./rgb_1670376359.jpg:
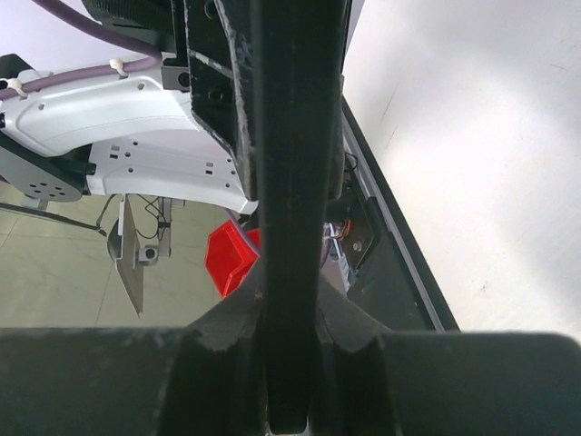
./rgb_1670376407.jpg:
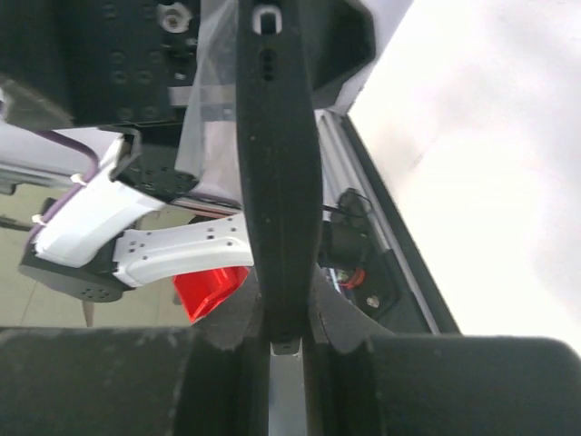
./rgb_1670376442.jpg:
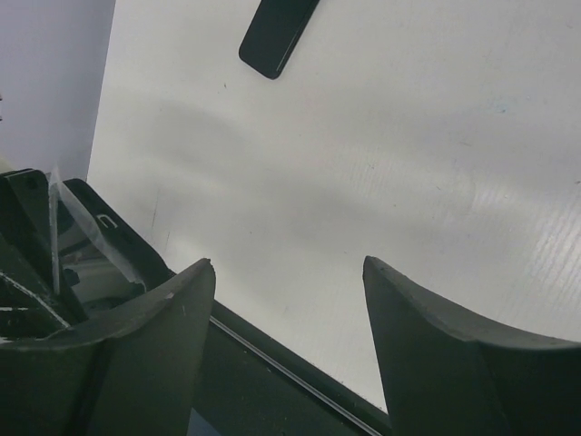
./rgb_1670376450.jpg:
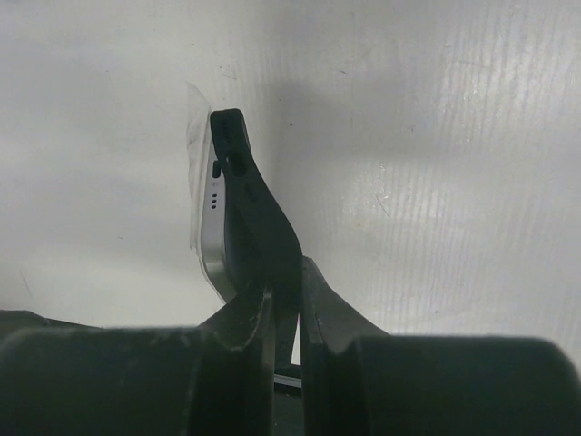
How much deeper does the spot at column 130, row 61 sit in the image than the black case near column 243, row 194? 11 centimetres.
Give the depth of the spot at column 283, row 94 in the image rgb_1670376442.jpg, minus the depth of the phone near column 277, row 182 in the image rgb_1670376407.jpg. 34 centimetres.
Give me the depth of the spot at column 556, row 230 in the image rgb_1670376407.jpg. 27 centimetres.
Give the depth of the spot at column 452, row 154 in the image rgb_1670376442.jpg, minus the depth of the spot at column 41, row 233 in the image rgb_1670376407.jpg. -5 centimetres.
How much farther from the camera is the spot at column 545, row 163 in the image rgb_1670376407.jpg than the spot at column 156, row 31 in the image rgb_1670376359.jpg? 7 centimetres.
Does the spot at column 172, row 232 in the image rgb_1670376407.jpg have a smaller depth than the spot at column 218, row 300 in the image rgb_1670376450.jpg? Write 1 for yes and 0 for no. 0
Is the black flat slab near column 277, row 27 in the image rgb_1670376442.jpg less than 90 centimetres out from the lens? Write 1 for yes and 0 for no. 1
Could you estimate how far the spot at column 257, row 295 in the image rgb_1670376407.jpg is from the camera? 10 centimetres.
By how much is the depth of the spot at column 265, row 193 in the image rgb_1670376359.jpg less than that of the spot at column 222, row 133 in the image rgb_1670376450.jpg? 7 centimetres.
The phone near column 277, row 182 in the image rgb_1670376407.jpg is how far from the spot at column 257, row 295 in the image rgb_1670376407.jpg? 4 centimetres.
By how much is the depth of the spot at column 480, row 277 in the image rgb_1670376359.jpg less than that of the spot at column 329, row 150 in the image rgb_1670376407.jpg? 35 centimetres.
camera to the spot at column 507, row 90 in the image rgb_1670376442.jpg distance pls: 28 centimetres.
